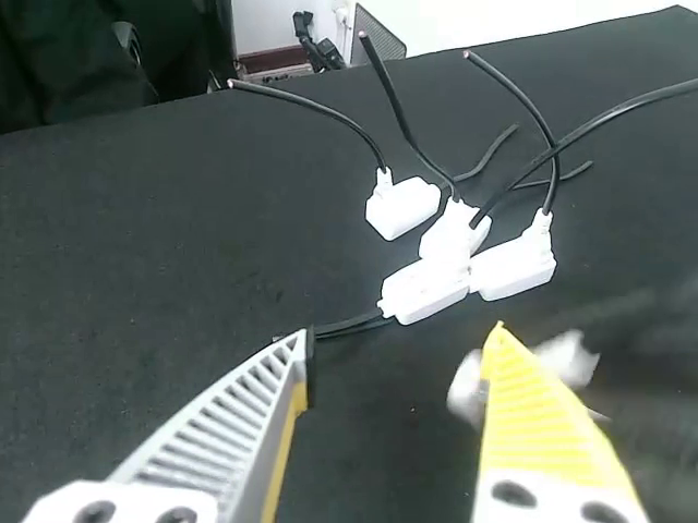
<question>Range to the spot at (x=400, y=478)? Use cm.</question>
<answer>about 24.9cm</answer>
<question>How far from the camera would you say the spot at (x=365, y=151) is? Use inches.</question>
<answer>about 16.1in</answer>
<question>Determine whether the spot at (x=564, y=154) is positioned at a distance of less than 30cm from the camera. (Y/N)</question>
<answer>N</answer>
